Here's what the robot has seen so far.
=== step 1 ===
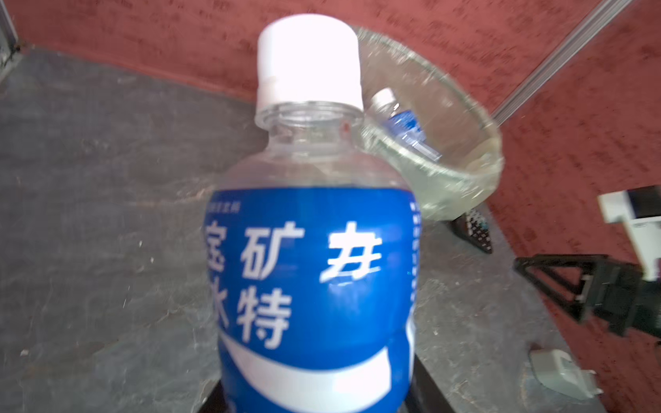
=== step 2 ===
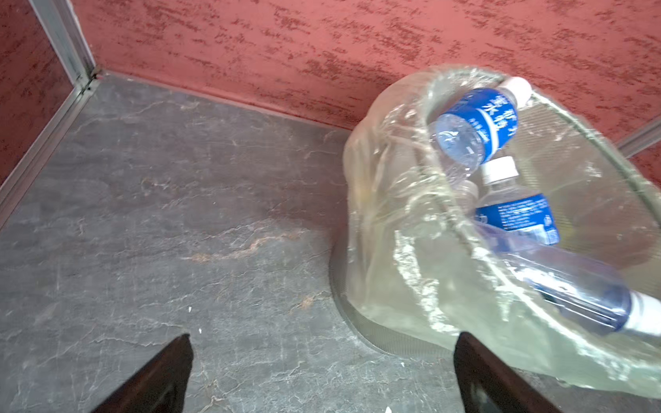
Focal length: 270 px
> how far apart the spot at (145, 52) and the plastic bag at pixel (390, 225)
approximately 54.8 centimetres
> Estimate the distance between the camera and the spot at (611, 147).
approximately 28.2 centimetres
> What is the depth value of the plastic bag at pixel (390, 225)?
approximately 17.2 centimetres
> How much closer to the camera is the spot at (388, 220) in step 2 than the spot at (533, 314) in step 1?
47.1 centimetres
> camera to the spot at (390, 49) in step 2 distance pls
approximately 46.4 centimetres
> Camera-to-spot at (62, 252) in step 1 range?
approximately 32.4 centimetres
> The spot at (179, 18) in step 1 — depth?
approximately 49.3 centimetres
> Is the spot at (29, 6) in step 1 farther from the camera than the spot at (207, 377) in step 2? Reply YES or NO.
YES
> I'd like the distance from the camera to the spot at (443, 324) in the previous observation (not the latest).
approximately 51.8 centimetres
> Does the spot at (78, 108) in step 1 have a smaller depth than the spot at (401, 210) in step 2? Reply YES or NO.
NO
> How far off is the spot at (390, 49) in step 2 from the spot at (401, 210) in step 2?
approximately 39.9 centimetres
